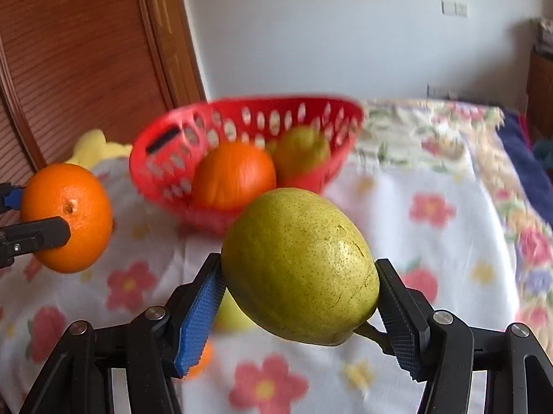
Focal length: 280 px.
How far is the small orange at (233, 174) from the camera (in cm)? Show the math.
Physical span ≈ 7.8 cm
Endpoints: (192, 198), (268, 154)
Apparent span = √((268 - 192)² + (198 - 154)²) = 88 px
Depth = focal length × physical span / apparent span = 280 × 7.8 / 88 = 24.8 cm
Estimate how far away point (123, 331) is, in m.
0.064
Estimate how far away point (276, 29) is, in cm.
179.6
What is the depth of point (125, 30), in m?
0.858
